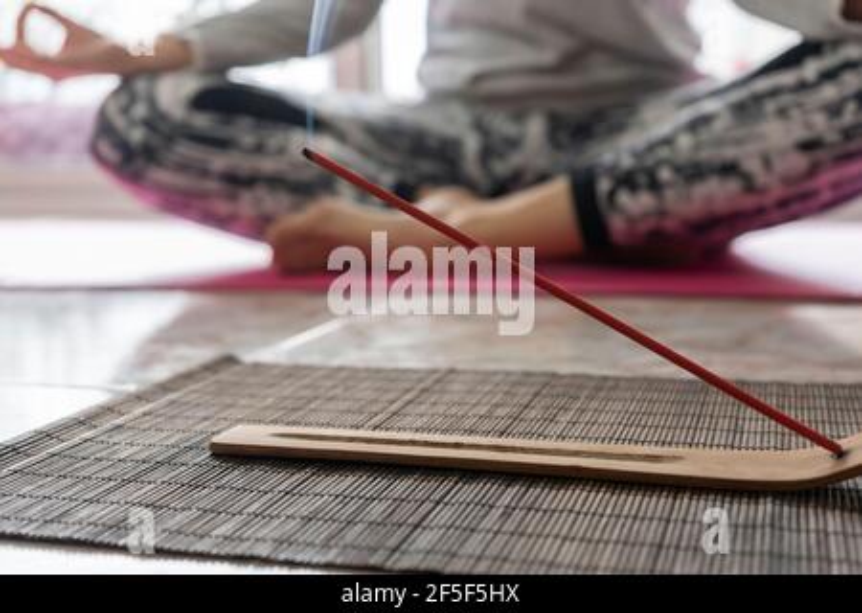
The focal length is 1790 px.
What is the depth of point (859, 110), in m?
0.889
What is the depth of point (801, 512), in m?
0.572
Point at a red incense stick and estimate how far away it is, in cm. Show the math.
Position in the image: (583, 307)
Endpoints: (303, 150), (843, 453)
Apparent size = √((843 - 303)² + (453 - 150)²) = 619 px
True size ≈ 20.5 cm
Distance = focal length × true size / apparent size = 1790 × 20.5 / 619 = 59.3 cm
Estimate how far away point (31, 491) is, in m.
0.593
